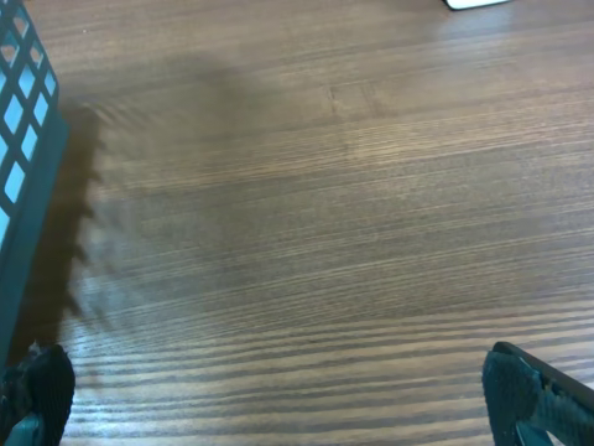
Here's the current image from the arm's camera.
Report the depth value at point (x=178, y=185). 30.2 centimeters
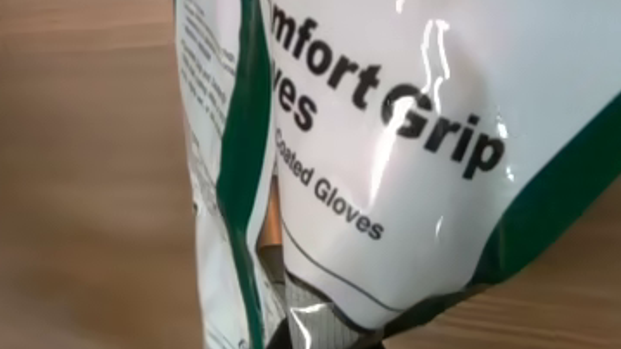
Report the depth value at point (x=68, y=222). 35.5 centimeters
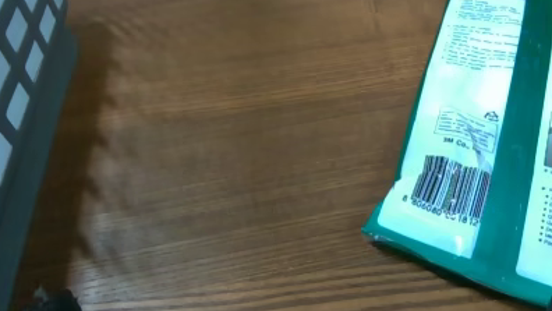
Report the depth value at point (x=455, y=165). 23.3 centimeters
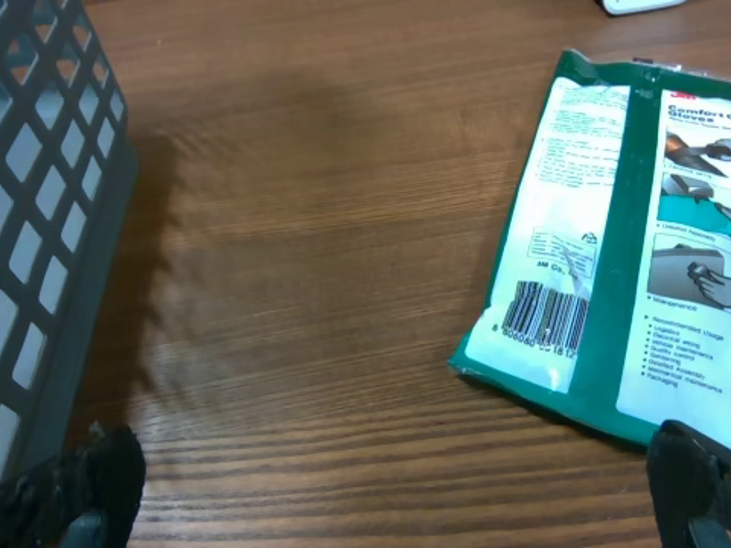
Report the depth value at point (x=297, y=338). 26.1 centimeters
